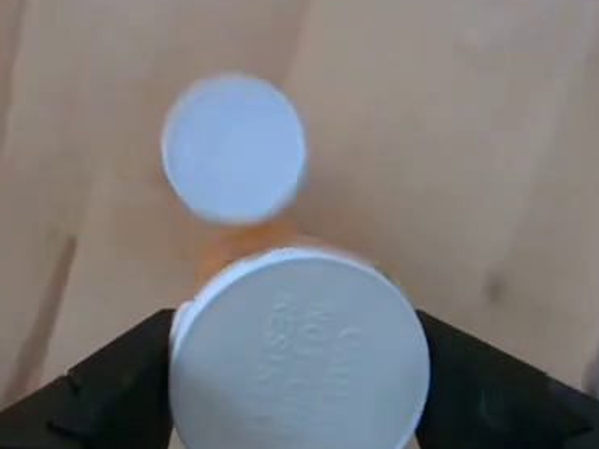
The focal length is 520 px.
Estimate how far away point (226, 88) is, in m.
0.083
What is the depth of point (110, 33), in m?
0.141
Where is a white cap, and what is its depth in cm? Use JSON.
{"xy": [233, 130], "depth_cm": 8.5}
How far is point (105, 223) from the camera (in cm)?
15.2
